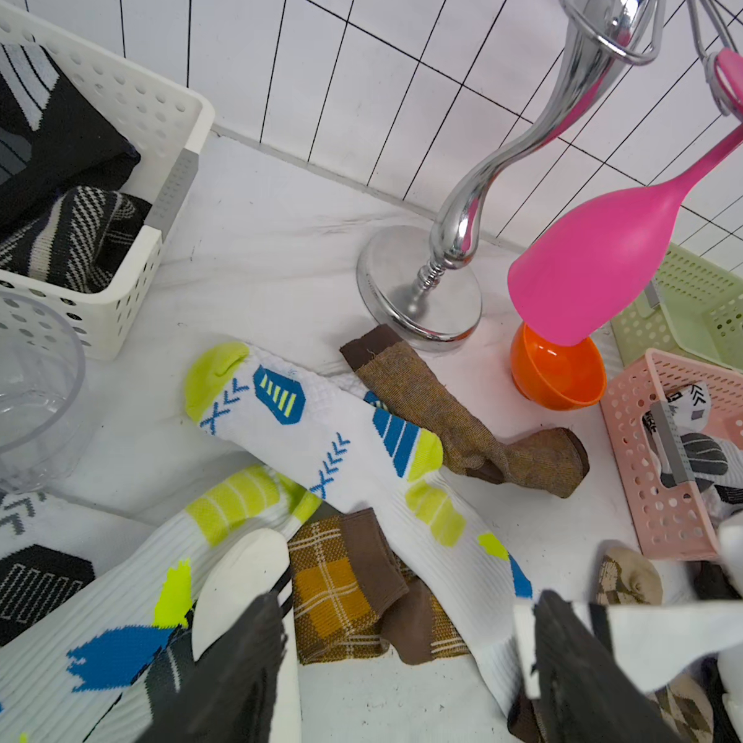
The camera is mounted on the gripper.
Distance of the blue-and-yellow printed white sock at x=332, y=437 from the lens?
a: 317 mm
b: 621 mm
a: 317 mm
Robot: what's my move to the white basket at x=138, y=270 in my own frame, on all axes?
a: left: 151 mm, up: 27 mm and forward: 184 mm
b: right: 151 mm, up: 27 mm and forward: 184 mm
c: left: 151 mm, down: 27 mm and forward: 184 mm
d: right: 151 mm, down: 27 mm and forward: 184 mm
a: left: 151 mm, up: 27 mm and forward: 184 mm
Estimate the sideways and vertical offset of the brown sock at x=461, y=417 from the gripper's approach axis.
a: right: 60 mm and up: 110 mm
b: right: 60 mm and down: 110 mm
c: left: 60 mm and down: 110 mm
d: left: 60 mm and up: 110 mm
b: right: 60 mm and down: 110 mm
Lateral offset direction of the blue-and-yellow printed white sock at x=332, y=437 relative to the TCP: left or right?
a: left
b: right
a: left
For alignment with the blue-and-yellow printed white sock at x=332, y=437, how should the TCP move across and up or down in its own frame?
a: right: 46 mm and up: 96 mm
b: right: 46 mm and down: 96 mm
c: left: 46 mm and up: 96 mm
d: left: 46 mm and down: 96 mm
d: left: 46 mm and down: 96 mm
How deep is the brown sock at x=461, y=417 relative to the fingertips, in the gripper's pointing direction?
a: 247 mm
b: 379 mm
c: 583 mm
a: 247 mm
